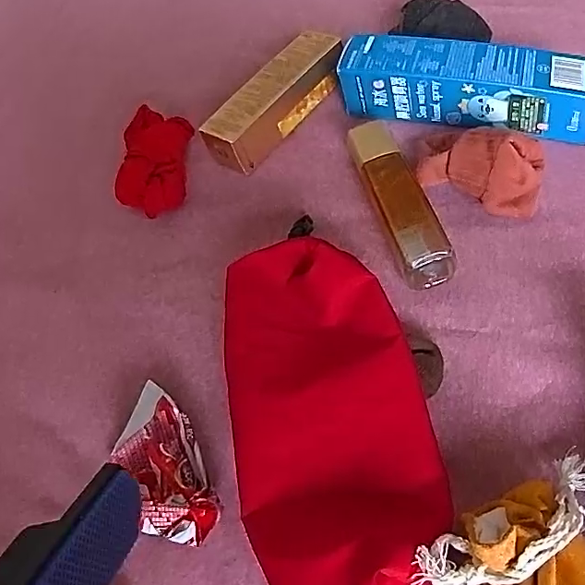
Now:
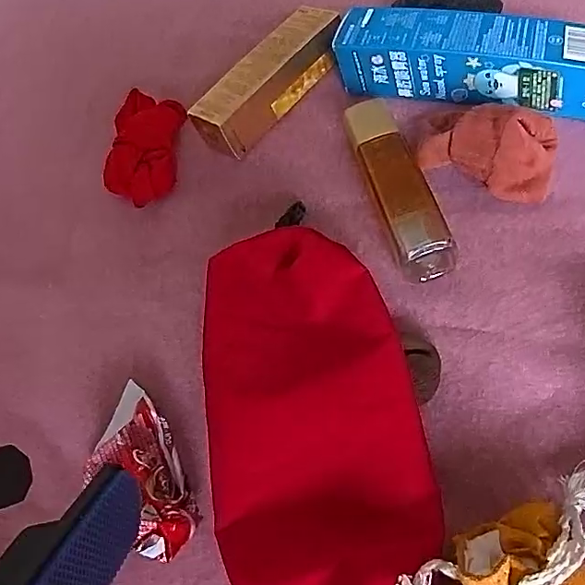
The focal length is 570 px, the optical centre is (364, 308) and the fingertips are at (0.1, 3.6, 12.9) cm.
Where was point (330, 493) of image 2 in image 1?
[348, 480]
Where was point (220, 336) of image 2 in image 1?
[241, 338]
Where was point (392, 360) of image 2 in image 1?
[401, 358]
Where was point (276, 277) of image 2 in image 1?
[291, 283]
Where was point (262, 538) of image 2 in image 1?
[287, 521]
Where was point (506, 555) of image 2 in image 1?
[512, 525]
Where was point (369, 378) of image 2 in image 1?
[379, 374]
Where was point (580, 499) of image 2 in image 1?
[573, 480]
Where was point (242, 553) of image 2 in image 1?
[268, 535]
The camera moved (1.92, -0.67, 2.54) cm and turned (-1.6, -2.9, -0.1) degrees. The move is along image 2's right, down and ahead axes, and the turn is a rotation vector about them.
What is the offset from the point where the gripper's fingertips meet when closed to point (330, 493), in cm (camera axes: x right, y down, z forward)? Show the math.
In image 1: (348, 480)
Lens distortion: small
With the camera's turn undone = (348, 480) rotated by (1.6, 2.9, 0.1) degrees = (377, 463)
Parallax in x = 377 - 330 = 47 px
Pixels from centre = 377 - 364 = 13 px
Depth = (focal length * move right - pixels from centre * move ahead) / parallax = (570 * 1.92 - 13 * 2.54) / 47 = (1094.4 - 33.02) / 47 = 1061.38 / 47 = 22.6 cm
Right of the camera: about -1.4 cm
Down from the camera: about 7.6 cm
From the fingertips = (right, down, depth) - fingertips = (-1.4, 7.6, 22.6) - (0.1, 3.6, 12.9) = (-1.5, 4.0, 9.7) cm
Would the fingertips close on that exact spot? no
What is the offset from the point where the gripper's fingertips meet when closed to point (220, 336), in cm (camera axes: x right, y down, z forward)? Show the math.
In image 1: (241, 338)
Lens distortion: small
With the camera's turn undone = (241, 338) rotated by (1.6, 2.9, 0.1) degrees = (271, 322)
Parallax in x = 271 - 220 = 51 px
Pixels from centre = 271 - 364 = -93 px
Depth = (focal length * move right - pixels from centre * move ahead) / parallax = (570 * 1.92 - (-93) * 2.54) / 51 = (1094.4 - (-236.22)) / 51 = 1330.62 / 51 = 26.1 cm
Right of the camera = (x - centre x) * depth / focal length = (220 - 364) * 26.1 / 570 = -6.6 cm
Down from the camera = (y - centre y) * depth / focal length = (336 - 308) * 26.1 / 570 = 1.3 cm
From the fingertips = (right, down, depth) - fingertips = (-6.6, 1.3, 26.1) - (0.1, 3.6, 12.9) = (-6.7, -2.3, 13.2) cm
Would the fingertips close on that exact spot? no
